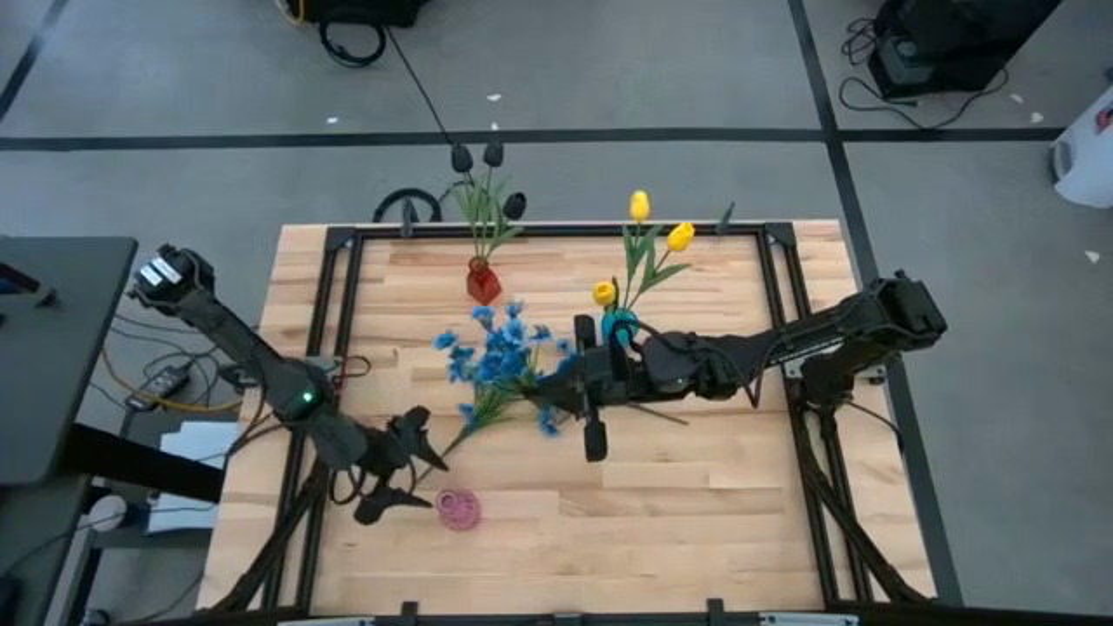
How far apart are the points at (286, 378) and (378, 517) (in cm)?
23.3
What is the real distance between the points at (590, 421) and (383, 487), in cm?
34.3
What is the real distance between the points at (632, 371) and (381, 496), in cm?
40.2
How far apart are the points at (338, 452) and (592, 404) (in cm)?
33.7
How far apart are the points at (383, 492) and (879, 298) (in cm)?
72.5
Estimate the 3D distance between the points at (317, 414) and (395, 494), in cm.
16.0
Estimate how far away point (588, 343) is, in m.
0.738
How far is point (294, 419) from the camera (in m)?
0.771
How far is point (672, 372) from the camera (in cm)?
62.1
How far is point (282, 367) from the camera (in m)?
0.771
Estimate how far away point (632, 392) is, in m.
0.687
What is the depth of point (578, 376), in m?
0.731
